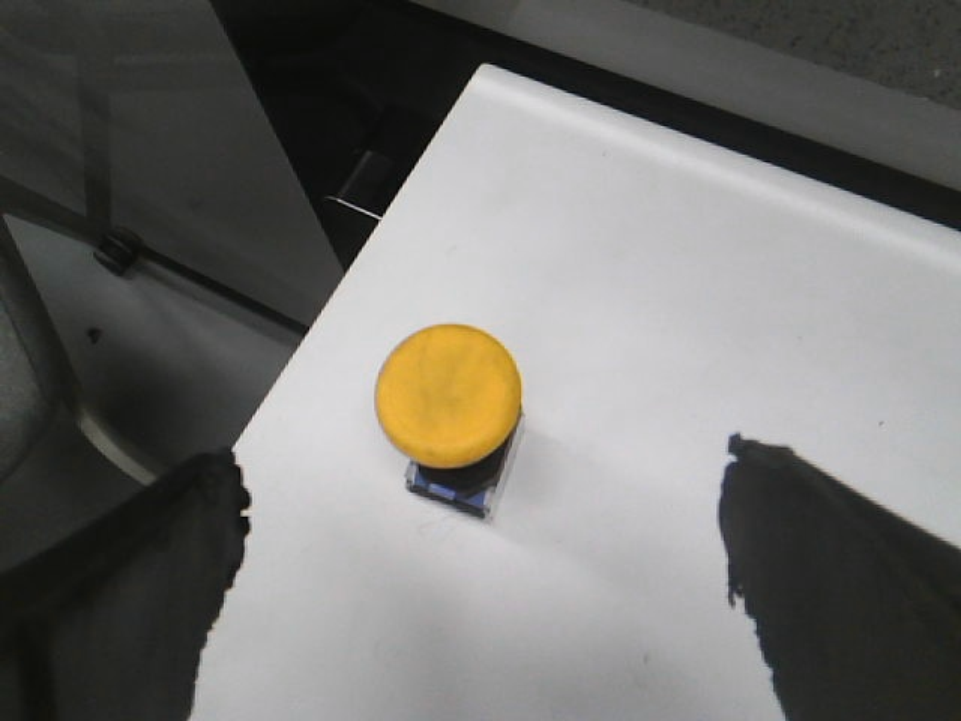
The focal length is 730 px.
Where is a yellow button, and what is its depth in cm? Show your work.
Position in the image: (448, 383)
Endpoints: (397, 447), (500, 344)
Size in the image = sqrt((500 - 397)^2 + (447 - 344)^2) = 146 px
True size ≈ 3.7 cm
Distance = focal length * true size / size in the image = 730 * 3.7 / 146 = 18.5 cm
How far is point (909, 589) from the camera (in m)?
0.072
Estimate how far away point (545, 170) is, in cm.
30.1
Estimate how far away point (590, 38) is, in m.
0.295
